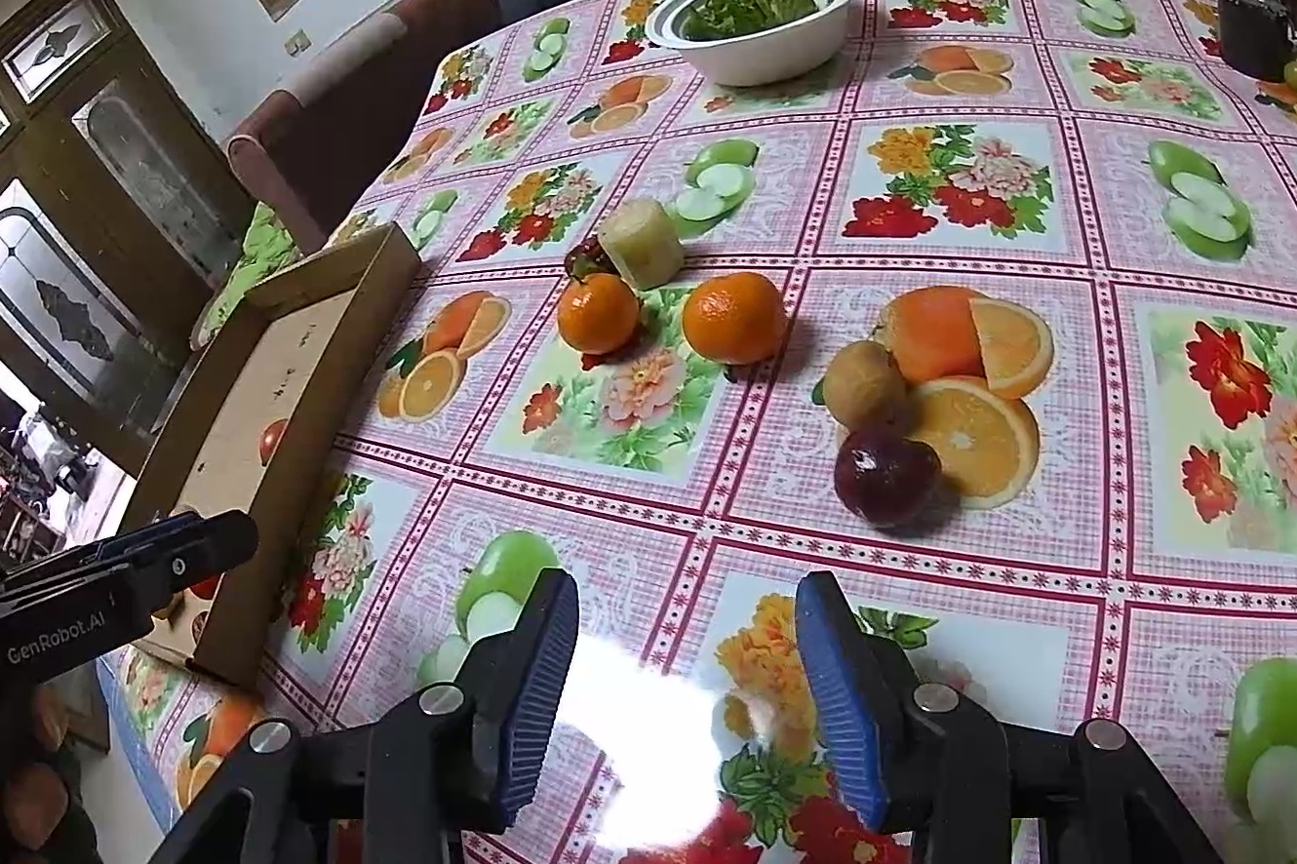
**Question:** 0.02 meters: is the orange at (733,316) wider than that? Answer yes or no.
**Answer:** yes

**Question:** What distance is the orange at (733,316) from the camera at? Report lengths in m.
**Answer:** 0.198

**Question:** How far is it from the brown fruit at (863,386) over to the shallow cardboard box at (294,351)? Report lengths in m.
**Answer:** 0.398

**Question:** Can you tell how far the shallow cardboard box is from the camera? Report lengths in m.
**Answer:** 0.375

**Question:** Work out how far the brown fruit at (863,386) is from the camera's viewpoint. Report lengths in m.
**Answer:** 0.171

